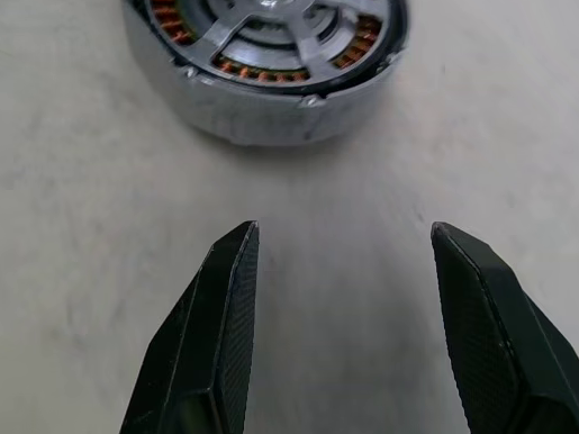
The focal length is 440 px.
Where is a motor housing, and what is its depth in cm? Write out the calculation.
Position in the image: (268, 121)
Opposite edges: (125, 24), (409, 24)
Span in pixels = 409 - 125 = 284 px
True span ≈ 9.7 cm
Depth = focal length × true span / span in pixels = 440 × 9.7 / 284 = 15.0 cm
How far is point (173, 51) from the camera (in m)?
0.130
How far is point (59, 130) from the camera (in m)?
0.149
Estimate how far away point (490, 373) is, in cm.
6.9
